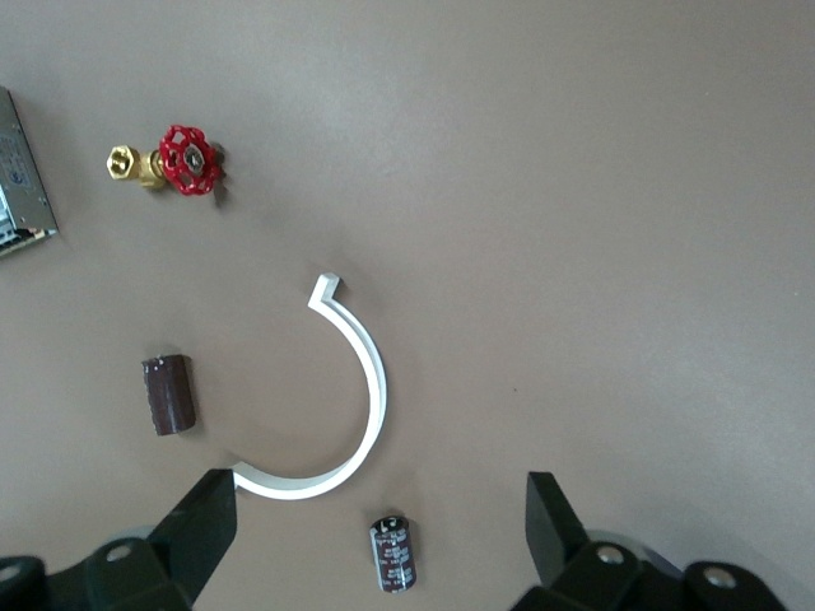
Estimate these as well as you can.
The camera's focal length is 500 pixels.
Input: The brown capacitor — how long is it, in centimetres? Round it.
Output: It's about 6 centimetres long.
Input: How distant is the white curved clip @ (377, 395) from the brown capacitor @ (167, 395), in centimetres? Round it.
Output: That's roughly 17 centimetres.
